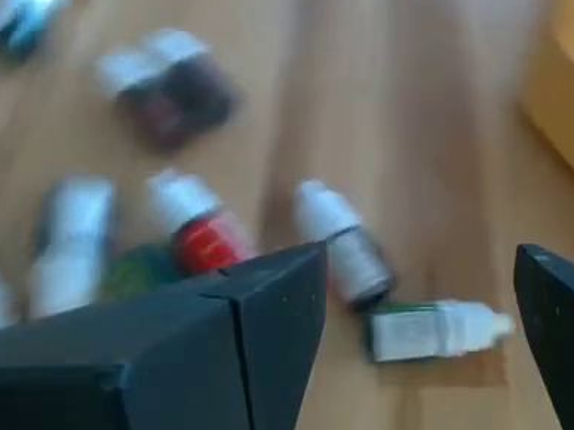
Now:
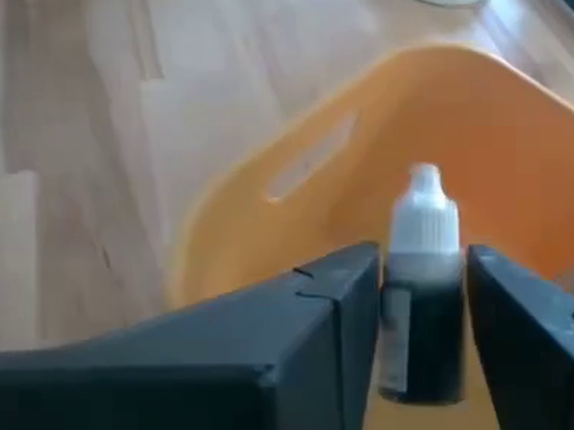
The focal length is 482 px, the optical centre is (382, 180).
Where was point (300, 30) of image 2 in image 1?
out of view
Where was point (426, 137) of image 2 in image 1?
out of view
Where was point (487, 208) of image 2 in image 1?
out of view
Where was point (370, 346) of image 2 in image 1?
on the gripper
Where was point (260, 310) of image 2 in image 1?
on the gripper
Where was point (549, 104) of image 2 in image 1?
out of view
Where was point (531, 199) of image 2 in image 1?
out of view
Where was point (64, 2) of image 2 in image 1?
out of view
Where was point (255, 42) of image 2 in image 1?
out of view
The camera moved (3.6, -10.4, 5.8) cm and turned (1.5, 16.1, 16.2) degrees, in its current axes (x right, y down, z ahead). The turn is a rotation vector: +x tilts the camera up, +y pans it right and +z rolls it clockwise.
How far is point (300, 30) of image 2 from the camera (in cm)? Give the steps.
Match in image 1: out of view, so can't triangulate
Depth ≈ 28.6 cm
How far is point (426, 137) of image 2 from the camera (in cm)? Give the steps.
Match in image 1: out of view, so can't triangulate
Depth ≈ 20.3 cm
